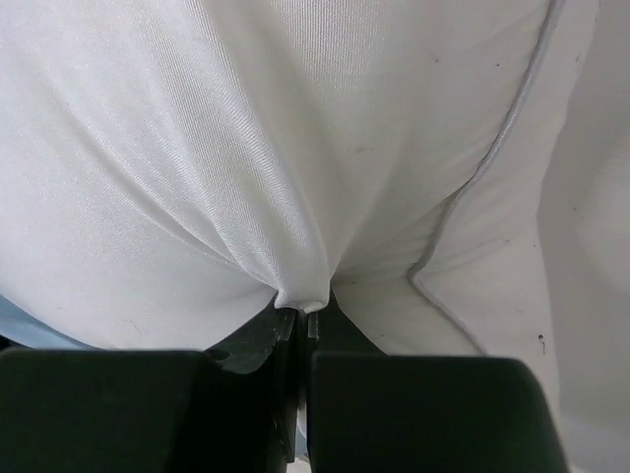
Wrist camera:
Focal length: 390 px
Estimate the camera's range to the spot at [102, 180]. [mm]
About 156 mm from the camera.

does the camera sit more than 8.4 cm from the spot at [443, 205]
Yes.

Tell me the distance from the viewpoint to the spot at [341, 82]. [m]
I'd estimate 0.12 m.

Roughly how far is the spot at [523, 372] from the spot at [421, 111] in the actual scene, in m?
Close to 0.11 m.

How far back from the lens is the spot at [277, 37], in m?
0.11 m or so.

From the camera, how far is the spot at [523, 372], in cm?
Roughly 3 cm from the viewpoint.

